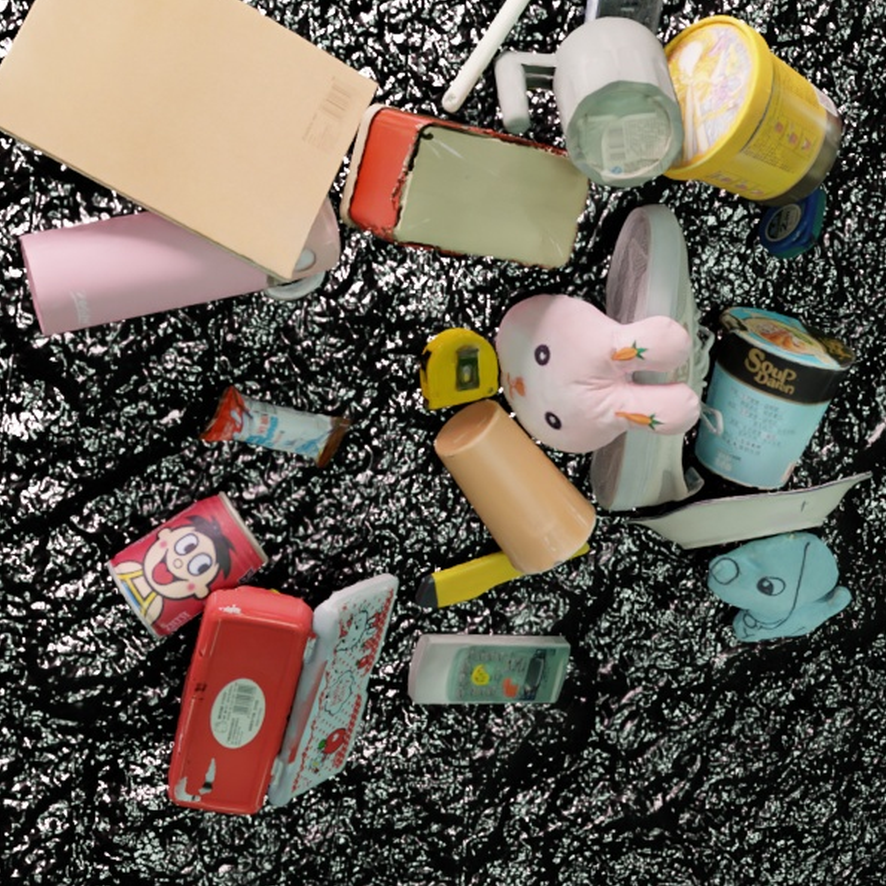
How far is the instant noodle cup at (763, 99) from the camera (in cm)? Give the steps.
Edge pixels: (746, 22), (747, 199)
Real size ≈ 12.9 cm
Apparent size = sqrt((747 - 746)^2 + (199 - 22)^2) = 177 px
Focal length ≈ 1370 px
Distance = focal length * real size / apparent size = 1370 * 12.9 / 177 = 99.8 cm
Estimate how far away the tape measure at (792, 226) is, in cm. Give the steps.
Edge pixels: (757, 237), (827, 209)
Real size ≈ 5.9 cm
Apparent size = sqrt((827 - 757)^2 + (237 - 209)^2) = 75 px
Distance = focal length * real size / apparent size = 1370 * 5.9 / 75 = 107.8 cm
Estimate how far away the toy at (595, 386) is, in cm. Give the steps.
Edge pixels: (496, 353), (693, 353)
Real size ≈ 14.2 cm
Apparent size = 693 - 496 = 197 px
Distance = focal length * real size / apparent size = 1370 * 14.2 / 197 = 98.8 cm
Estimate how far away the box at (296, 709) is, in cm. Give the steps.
Edge pixels: (393, 576), (171, 801)
Real size ≈ 22.9 cm
Apparent size = sqrt((393 - 171)^2 + (801 - 576)^2) = 316 px
Distance = focal length * real size / apparent size = 1370 * 22.9 / 316 = 99.3 cm
